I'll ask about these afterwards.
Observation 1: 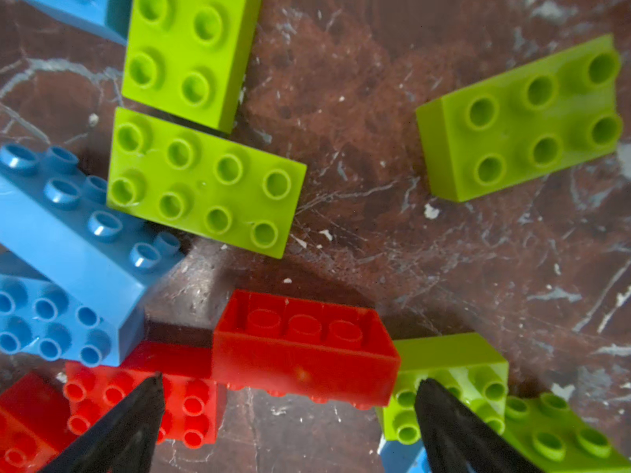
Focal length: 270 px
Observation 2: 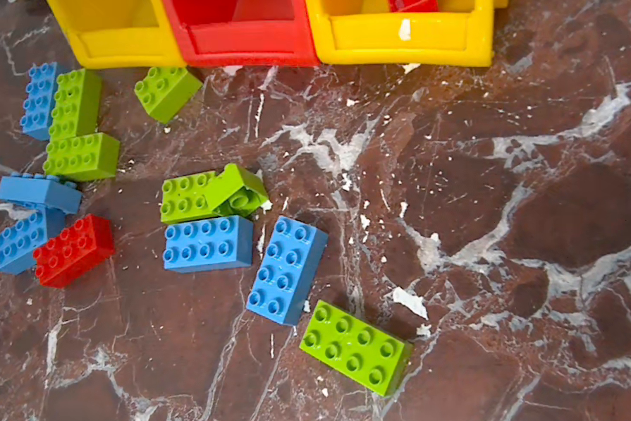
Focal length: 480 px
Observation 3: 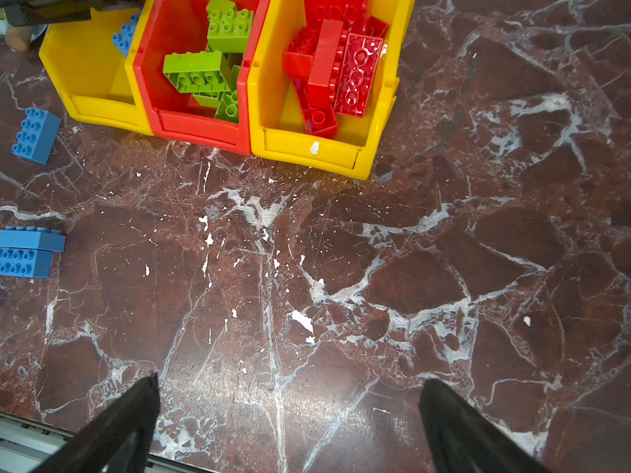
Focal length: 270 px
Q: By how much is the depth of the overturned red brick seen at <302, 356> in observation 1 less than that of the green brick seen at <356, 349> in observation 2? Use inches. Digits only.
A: 7.9
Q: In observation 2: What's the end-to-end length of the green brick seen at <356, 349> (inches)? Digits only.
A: 2.6
